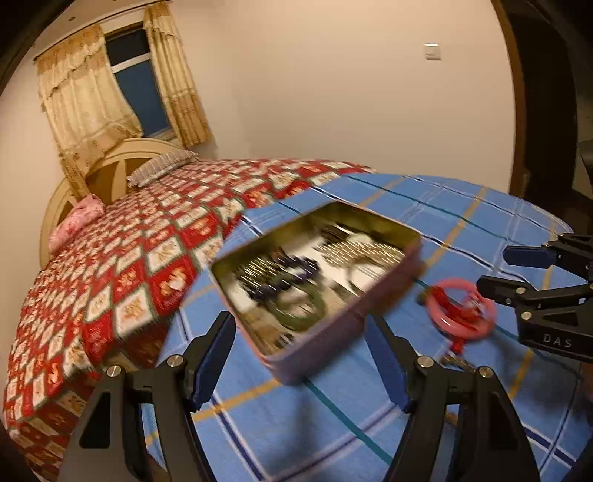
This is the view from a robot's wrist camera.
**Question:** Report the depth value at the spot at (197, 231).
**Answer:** 0.440 meters

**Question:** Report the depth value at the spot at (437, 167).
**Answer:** 1.094 meters

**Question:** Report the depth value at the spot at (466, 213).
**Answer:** 0.287 meters

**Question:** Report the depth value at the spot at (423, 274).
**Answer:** 0.230 meters

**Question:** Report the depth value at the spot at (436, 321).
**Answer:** 0.171 meters

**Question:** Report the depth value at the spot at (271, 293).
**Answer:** 0.222 meters

